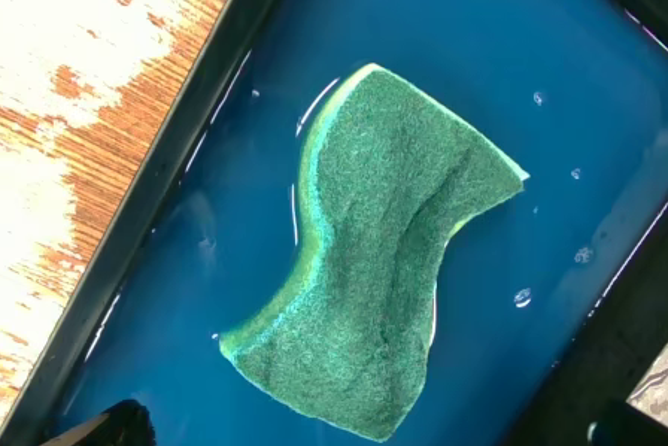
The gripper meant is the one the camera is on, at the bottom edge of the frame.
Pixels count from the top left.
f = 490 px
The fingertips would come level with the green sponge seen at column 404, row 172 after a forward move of 0.079 meters.
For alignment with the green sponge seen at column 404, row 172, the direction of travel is right.
